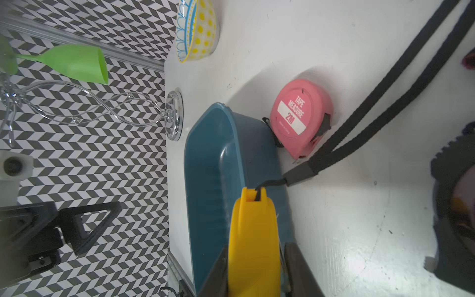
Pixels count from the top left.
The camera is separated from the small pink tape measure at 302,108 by 0.147 metres.
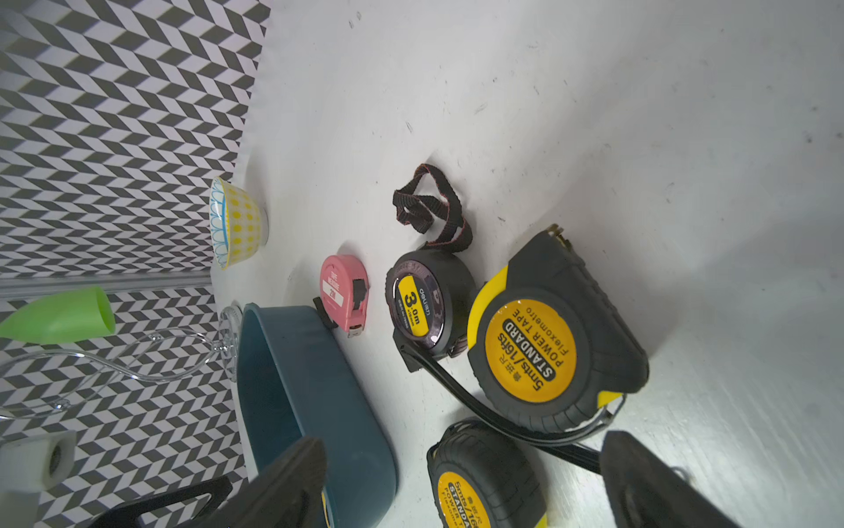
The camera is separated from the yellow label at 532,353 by 0.121 metres.
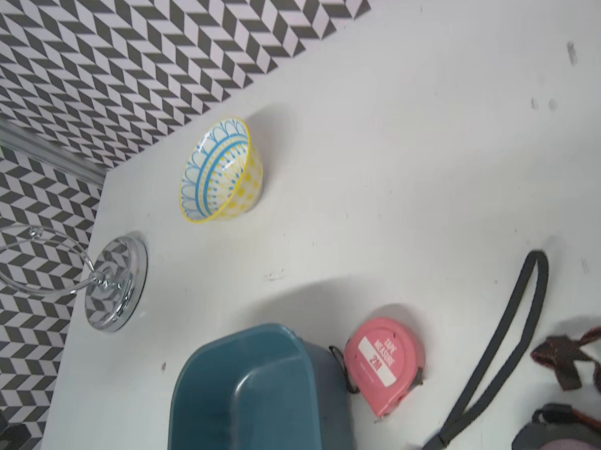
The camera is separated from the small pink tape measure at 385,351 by 0.253 metres.
